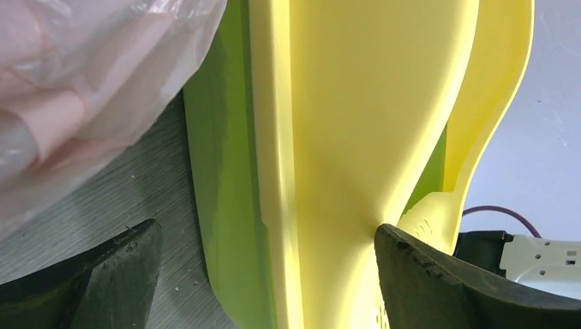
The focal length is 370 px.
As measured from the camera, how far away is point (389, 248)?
0.421 feet

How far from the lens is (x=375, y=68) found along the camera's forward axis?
14.3cm

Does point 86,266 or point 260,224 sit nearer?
point 86,266

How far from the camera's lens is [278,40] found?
5.37 inches

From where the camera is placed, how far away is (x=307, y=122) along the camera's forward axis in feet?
0.490

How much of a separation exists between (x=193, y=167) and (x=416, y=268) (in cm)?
13.6

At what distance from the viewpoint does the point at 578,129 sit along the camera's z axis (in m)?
0.620

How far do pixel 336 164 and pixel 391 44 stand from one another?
0.049 m

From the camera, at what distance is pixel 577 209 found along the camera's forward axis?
677 mm

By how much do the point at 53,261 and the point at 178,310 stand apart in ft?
0.281

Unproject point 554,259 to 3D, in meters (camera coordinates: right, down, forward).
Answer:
(0.270, 0.097, 0.384)

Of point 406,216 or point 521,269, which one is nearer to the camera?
point 406,216

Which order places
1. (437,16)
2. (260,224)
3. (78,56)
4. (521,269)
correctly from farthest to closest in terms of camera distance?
(521,269)
(260,224)
(437,16)
(78,56)

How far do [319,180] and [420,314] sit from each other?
0.221 ft

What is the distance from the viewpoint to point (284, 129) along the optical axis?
0.146 m

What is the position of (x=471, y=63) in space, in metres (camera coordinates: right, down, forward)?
(0.166, -0.092, 0.351)

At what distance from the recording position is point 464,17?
0.446 ft

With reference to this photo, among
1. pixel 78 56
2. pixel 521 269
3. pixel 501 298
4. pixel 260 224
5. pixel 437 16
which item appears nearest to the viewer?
pixel 78 56

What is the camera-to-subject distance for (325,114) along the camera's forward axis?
14.8 centimetres

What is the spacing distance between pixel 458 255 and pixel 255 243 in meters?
0.378

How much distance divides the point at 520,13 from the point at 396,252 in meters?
0.293

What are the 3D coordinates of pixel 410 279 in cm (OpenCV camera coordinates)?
(3.6, 3.4, 10.9)

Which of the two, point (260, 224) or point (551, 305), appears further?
point (260, 224)
